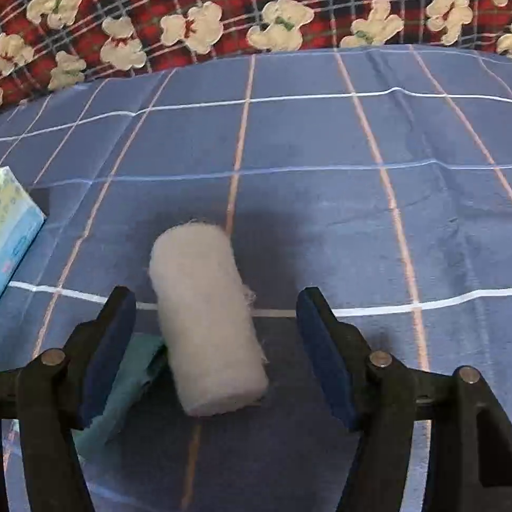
To reach the white gauze roll, the blue checked cloth at (453,196) would have to move horizontally in the image, toward the left.
In image terms, the vertical direction the blue checked cloth at (453,196) must move to reach the white gauze roll is down.
